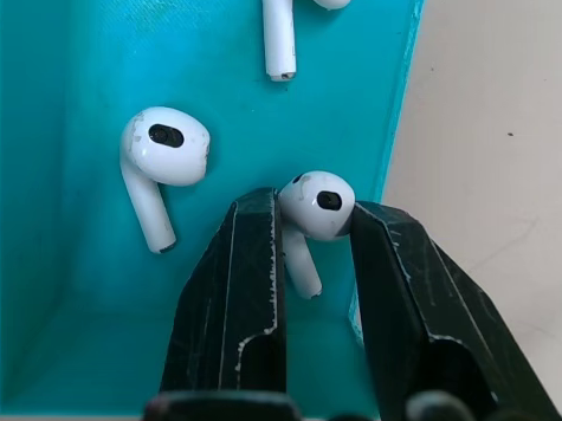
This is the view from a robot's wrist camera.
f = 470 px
Camera-wise, the flat blue tray at 64,52 or the spot at 435,353, which is closer?
=> I'd say the spot at 435,353.
How far off is the spot at 85,115 from whoever took this picture?
=> It's 0.100 m away.
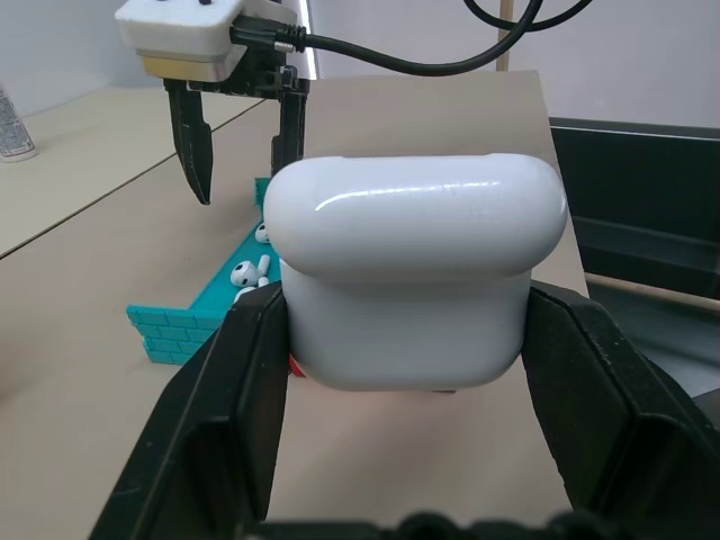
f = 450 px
Camera-wise, the spot at 264,42 or the spot at 272,331, which is closer?
=> I'd say the spot at 272,331.
How far off is the spot at 315,37 from whoever took this picture?
=> It's 0.197 m away.
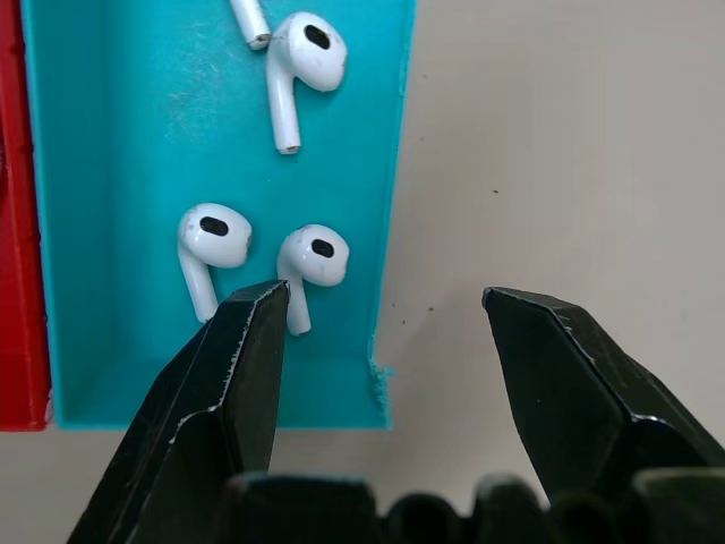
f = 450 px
Camera-wise, the spot at 56,177 or the spot at 591,328, which is closer?
=> I'd say the spot at 591,328.
How far off is the spot at 571,345 from whoever took this picture?
=> It's 0.069 m away.
